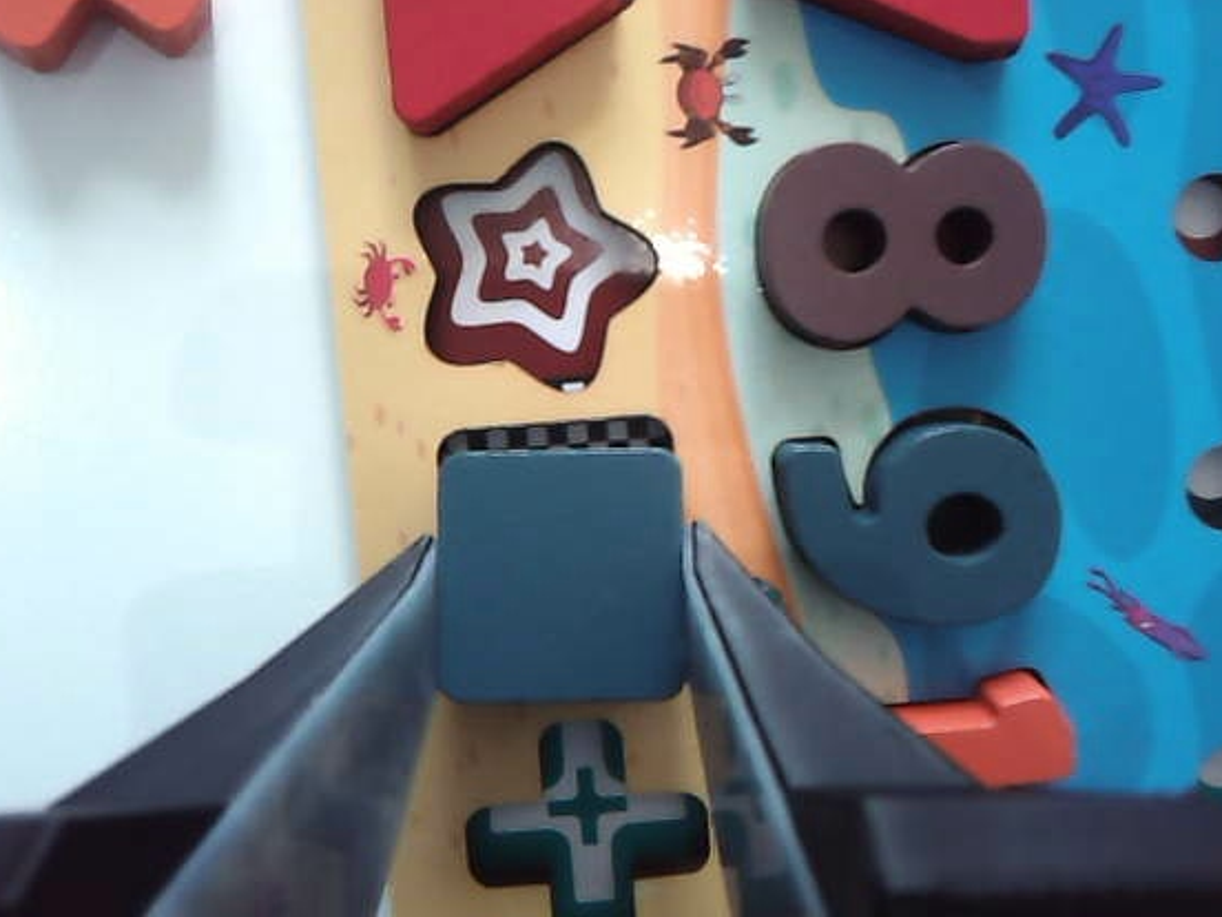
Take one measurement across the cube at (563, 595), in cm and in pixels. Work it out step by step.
Physical size ~ 2.9 cm
Endpoints: (563, 446), (563, 701)
Size in the image = 701 - 446 = 255 px
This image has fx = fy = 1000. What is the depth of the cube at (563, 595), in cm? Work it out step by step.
Depth = focal length * physical size / size in the image = 1000 * 2.9 / 255 = 11.4 cm
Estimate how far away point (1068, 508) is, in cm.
14.6
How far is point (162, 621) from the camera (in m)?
0.14
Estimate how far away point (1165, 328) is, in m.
0.15
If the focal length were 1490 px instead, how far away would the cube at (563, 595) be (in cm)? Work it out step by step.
Depth = focal length * physical size / size in the image = 1490 * 2.9 / 255 = 16.9 cm
